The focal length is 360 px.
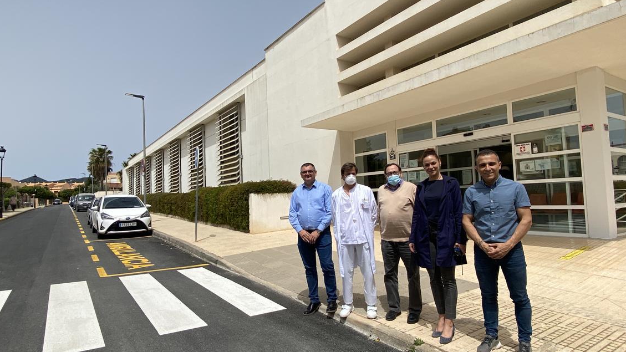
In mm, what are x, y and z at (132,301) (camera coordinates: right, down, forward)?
(-2664, 1851, 5369)

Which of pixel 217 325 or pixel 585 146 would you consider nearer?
pixel 217 325

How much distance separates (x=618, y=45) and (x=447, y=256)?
6423 mm

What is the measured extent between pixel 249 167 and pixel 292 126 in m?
4.64

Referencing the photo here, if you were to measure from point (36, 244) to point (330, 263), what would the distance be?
11.7m

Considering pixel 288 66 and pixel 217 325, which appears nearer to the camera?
pixel 217 325

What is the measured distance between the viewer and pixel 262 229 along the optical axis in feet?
41.6

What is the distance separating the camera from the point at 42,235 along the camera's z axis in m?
14.6

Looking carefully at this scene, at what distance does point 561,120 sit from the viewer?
850 centimetres

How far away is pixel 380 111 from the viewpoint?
11.4m

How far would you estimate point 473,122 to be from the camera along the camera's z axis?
10.4 m

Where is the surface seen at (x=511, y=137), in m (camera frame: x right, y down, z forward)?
(5.17, -1.01, 9.47)

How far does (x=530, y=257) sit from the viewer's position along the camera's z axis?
7110mm

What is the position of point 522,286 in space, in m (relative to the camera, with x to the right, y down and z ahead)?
(1.84, 0.97, 3.20)

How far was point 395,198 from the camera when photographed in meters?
4.32

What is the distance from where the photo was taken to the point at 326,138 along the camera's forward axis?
1484 centimetres

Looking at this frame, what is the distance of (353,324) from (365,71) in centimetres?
1116

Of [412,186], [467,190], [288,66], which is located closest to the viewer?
[467,190]

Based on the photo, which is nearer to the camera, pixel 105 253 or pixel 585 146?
pixel 585 146

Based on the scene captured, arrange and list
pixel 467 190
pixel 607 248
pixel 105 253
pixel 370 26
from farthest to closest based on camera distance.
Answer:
pixel 370 26 → pixel 105 253 → pixel 607 248 → pixel 467 190

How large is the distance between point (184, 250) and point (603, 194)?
1038 cm

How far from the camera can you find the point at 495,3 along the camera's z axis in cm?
962

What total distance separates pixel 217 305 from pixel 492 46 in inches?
370
